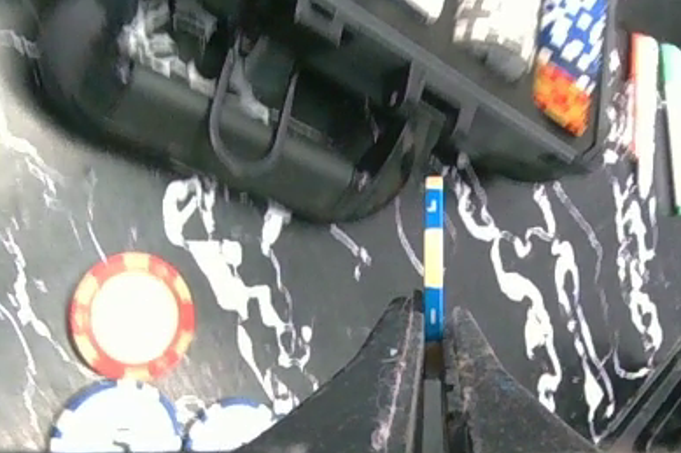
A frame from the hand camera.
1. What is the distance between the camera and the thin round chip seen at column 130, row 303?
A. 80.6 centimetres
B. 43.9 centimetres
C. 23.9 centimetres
C.
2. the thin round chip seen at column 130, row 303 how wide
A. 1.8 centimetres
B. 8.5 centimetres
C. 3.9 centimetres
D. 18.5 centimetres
C.
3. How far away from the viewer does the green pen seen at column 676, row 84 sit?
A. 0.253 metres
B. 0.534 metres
B.
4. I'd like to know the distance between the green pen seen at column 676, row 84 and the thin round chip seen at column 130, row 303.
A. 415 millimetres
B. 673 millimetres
A.
